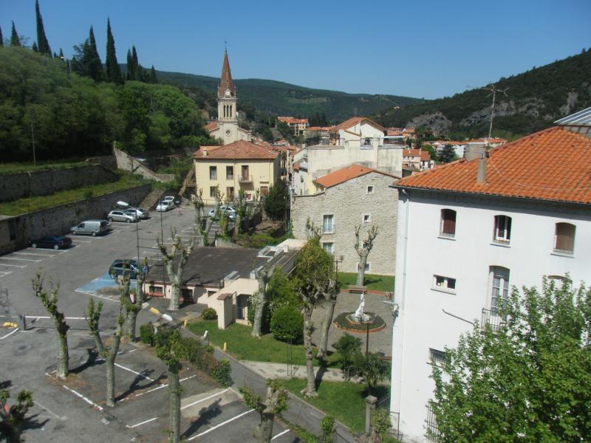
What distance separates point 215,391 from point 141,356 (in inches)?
185

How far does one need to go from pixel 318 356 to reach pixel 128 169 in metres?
45.2

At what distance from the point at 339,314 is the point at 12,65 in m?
41.7

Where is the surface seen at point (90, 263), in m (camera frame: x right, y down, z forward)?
(-14.92, 3.09, 33.22)

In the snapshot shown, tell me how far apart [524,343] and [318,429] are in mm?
8257

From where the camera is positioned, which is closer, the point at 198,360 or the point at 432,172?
the point at 432,172

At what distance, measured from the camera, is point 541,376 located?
28.5 ft

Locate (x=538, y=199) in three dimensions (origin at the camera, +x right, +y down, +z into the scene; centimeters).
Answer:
(697, -63, 1311)

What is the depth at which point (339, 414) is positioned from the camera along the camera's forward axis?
1725 cm

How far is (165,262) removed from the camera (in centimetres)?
2755

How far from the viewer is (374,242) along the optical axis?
3766 centimetres

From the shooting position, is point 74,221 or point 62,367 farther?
point 74,221

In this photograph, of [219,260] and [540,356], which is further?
[219,260]

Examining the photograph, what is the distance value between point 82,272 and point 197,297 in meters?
9.71

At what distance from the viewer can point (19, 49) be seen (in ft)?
164

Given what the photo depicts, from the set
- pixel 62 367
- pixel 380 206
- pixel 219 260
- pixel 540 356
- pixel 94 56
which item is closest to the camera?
pixel 540 356

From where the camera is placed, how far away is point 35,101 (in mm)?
47375

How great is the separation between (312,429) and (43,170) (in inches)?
1539

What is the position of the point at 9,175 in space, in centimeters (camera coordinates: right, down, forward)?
(-2497, -403, 3981)

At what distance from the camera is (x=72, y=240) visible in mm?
38719

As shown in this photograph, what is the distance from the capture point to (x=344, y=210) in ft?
121

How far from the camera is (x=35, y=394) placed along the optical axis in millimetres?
17469

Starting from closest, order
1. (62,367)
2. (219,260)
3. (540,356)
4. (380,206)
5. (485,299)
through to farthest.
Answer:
(540,356) < (485,299) < (62,367) < (219,260) < (380,206)
